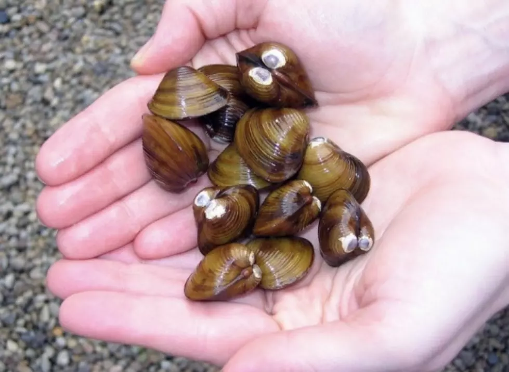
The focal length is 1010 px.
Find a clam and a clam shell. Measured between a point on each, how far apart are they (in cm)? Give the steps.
Clam: at (275, 76), depth ≈ 32.5 cm
Clam shell: at (186, 95), depth ≈ 32.6 cm
Offset in the image plane ≈ 2.9 cm
Depth offset = 32.6 - 32.5 = 0.1 cm
Total distance = √(offset in the image plane² + depth offset²) = √(2.9² + 0.1²) = 2.9 cm
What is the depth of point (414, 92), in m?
0.345
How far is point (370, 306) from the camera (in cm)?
27.5
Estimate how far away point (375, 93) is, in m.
0.345
